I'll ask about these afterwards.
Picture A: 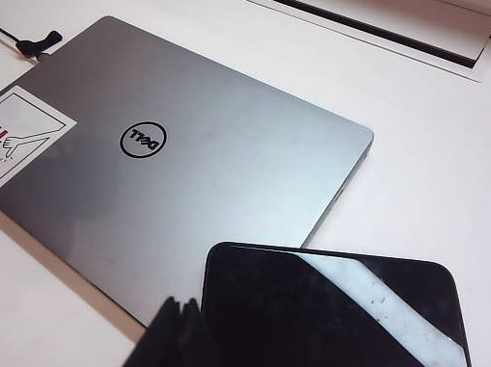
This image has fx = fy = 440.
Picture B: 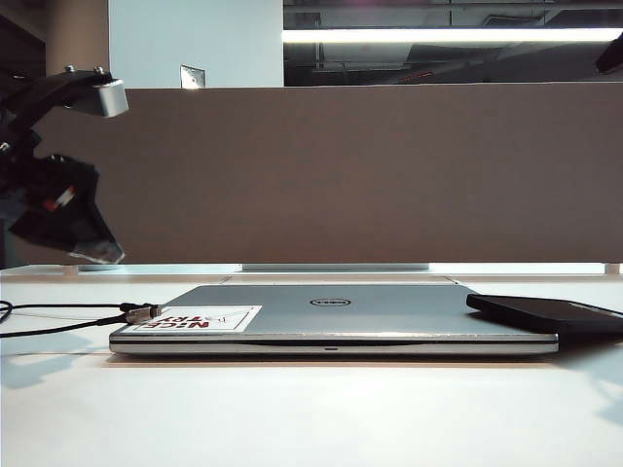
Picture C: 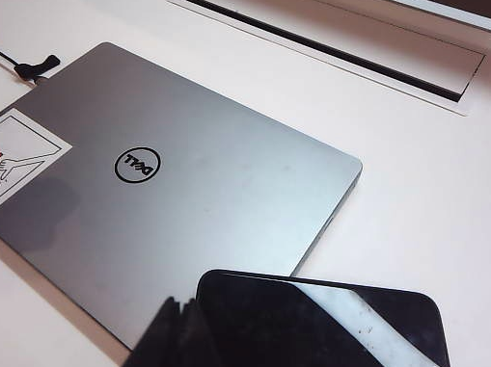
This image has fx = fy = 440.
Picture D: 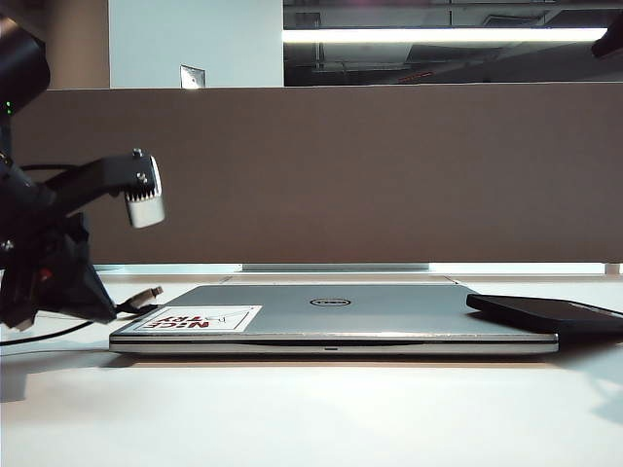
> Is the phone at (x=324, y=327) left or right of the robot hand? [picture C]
right
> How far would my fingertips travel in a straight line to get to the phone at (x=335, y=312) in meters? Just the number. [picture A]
0.204
